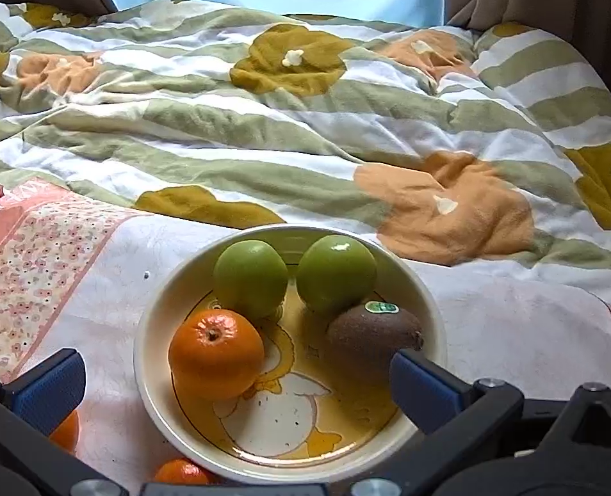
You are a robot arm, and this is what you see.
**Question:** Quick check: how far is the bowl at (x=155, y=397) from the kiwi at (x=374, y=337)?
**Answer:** ~13.7 cm

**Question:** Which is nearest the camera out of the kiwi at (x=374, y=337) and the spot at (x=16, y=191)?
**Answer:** That's the kiwi at (x=374, y=337).

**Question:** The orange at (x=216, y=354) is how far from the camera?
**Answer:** That's 27.3 cm.

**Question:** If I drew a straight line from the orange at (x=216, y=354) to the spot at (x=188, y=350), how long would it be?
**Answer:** About 1.8 cm apart.

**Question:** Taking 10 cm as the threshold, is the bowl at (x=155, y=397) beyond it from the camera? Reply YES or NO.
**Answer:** YES

